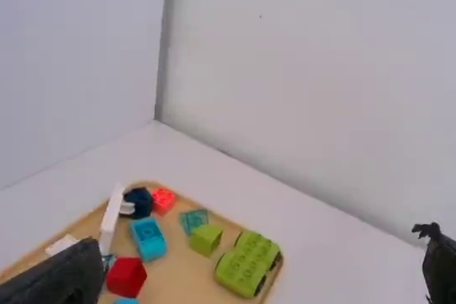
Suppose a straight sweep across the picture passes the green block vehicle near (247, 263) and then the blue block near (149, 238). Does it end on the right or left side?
Left.
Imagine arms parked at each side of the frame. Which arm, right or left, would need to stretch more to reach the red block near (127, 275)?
Right.
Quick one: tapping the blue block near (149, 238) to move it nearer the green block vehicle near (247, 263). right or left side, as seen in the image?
Left.
